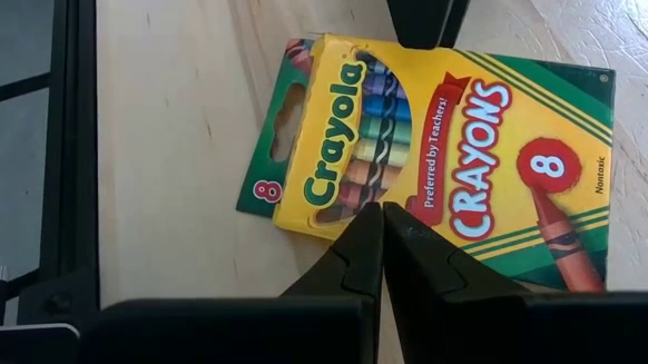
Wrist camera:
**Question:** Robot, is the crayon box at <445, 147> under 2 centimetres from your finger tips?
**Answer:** no

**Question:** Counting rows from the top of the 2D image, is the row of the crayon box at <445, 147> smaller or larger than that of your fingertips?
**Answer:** smaller

